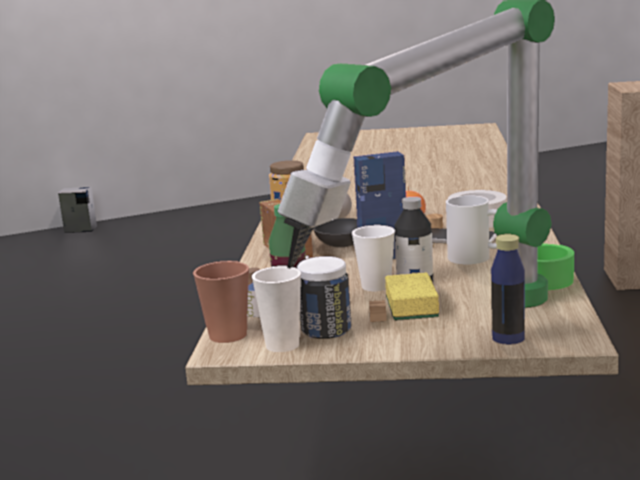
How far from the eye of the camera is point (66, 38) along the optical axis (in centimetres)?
430.2

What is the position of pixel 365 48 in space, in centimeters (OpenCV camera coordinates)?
(23.5, -98.8, 482.4)

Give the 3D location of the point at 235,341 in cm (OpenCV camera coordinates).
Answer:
(-12.4, 14.9, 137.3)

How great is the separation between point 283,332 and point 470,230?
0.454m

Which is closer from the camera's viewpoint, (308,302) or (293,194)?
(293,194)

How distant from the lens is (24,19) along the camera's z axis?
13.840ft

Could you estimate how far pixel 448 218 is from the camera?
1631 mm

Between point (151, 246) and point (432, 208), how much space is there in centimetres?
231.7

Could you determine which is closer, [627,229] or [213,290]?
[213,290]

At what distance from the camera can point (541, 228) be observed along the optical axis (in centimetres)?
139.6

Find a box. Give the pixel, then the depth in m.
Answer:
(379, 189), 1.640 m

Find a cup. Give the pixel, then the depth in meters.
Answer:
(374, 255), 1.508 meters

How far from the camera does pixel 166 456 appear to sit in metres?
2.340

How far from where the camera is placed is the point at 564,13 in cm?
518.0

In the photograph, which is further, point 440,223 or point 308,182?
point 440,223

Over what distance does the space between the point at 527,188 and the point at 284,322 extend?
410 millimetres

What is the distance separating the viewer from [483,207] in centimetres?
160.8

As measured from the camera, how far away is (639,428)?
2.311 metres

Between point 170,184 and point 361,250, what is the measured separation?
3250mm
